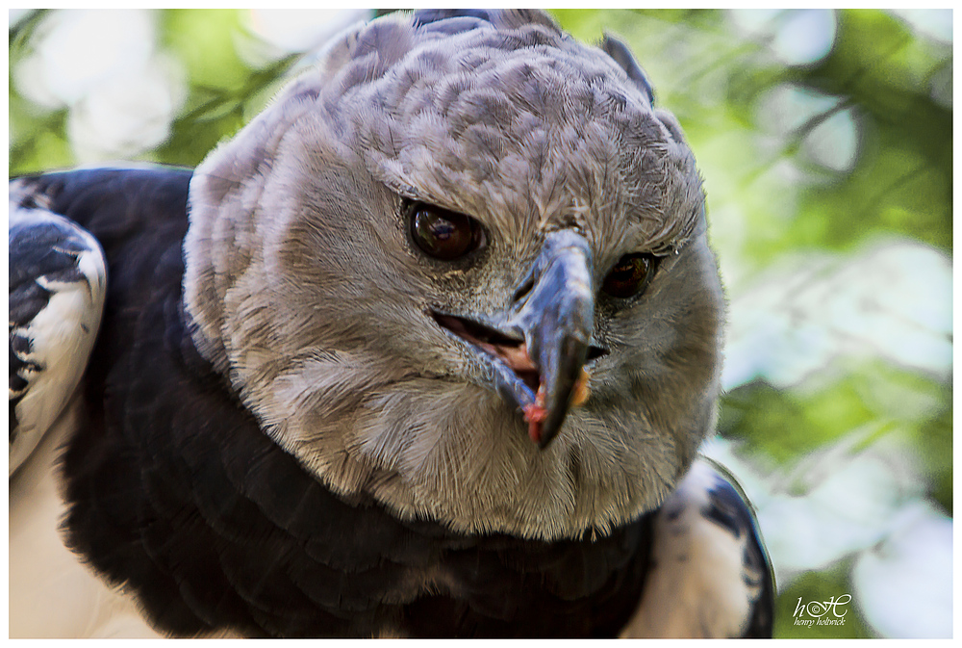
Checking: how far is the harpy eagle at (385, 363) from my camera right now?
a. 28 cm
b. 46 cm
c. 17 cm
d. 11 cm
a.

